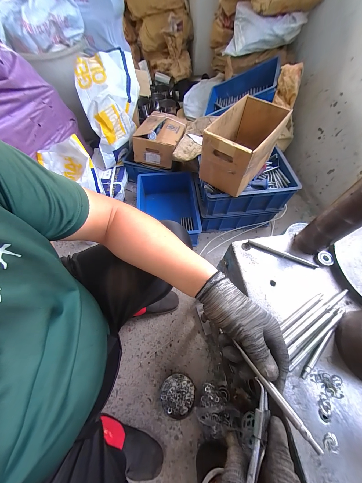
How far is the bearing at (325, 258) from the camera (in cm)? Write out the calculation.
Opposite edges: (315, 259), (333, 259)
Physical size: about 4.4 cm
Size in pixels = 333 - 315 = 18 px
Focal length: about 180 px
Distance = focal length * physical size / size in pixels = 180 * 4.4 / 18 = 44.0 cm
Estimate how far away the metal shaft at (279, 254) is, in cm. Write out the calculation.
Opposite edges: (248, 242), (317, 267)
Physical size: about 17.9 cm
Size in pixels = sqrt((317 - 248)^2 + (267 - 242)^2) = 73 px
Distance = focal length * physical size / size in pixels = 180 * 17.9 / 73 = 44.1 cm
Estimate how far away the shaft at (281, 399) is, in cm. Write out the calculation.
Opposite edges: (233, 341), (322, 454)
Physical size: about 18.2 cm
Size in pixels = sqrt((322 - 233)^2 + (454 - 341)^2) = 144 px
Distance = focal length * physical size / size in pixels = 180 * 18.2 / 144 = 22.8 cm
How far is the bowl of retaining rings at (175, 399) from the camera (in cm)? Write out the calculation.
Opposite edges: (178, 372), (178, 420)
Physical size: about 16.9 cm
Size in pixels = 420 - 372 = 48 px
Distance = focal length * physical size / size in pixels = 180 * 16.9 / 48 = 63.4 cm
